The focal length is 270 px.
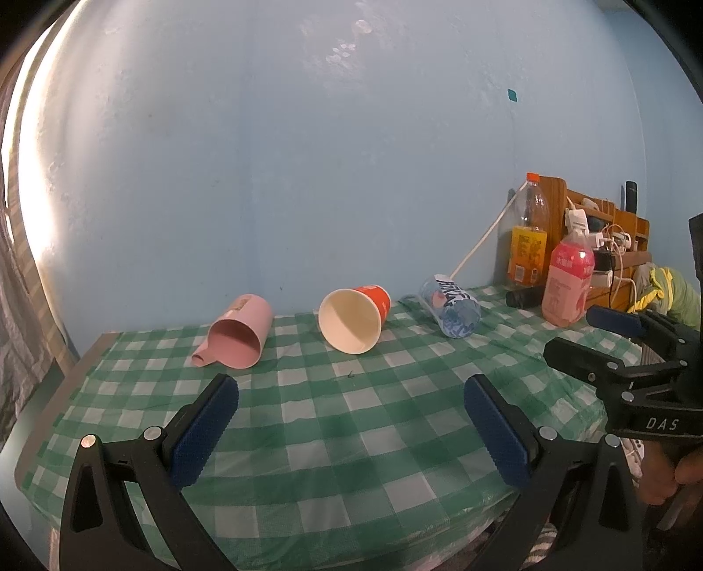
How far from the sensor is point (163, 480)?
4.4 centimetres

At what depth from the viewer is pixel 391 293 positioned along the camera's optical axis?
0.52m

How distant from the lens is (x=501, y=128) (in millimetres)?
446

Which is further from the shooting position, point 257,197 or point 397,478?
point 257,197

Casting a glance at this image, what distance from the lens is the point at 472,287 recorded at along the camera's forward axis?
0.57m

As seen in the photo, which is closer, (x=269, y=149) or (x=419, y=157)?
(x=269, y=149)

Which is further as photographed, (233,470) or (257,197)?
(257,197)

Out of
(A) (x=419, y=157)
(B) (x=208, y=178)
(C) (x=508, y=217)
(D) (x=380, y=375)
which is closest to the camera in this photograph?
(D) (x=380, y=375)

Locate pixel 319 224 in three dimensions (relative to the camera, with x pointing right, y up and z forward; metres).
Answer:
(-0.051, 0.119, 0.438)

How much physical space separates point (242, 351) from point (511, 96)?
765 millimetres

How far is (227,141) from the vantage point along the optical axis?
34.8 centimetres

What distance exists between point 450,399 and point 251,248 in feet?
1.21

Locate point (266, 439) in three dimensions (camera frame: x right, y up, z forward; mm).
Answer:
(-79, -137, 223)

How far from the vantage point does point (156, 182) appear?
13.22 inches

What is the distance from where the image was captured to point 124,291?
379mm

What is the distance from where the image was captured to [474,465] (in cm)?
18.4

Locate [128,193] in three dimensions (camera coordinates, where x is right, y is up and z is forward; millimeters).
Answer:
(-386, 178, 324)

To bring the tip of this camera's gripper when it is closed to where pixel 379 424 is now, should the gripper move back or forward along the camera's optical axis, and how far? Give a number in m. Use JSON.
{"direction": "forward", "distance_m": 0.113}

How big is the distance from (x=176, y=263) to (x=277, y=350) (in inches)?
9.43

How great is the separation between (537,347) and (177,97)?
703mm

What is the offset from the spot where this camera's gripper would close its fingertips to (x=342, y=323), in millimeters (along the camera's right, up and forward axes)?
(-10, -5, 251)

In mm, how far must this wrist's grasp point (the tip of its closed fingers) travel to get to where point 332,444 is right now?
137

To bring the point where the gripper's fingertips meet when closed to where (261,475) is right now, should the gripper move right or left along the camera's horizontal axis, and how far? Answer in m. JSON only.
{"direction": "left", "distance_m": 0.075}

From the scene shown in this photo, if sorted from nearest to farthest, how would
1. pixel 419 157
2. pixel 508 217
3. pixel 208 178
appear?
pixel 208 178, pixel 419 157, pixel 508 217

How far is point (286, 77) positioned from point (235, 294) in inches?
15.31

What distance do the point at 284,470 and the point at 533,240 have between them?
0.58m

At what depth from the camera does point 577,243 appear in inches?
13.26
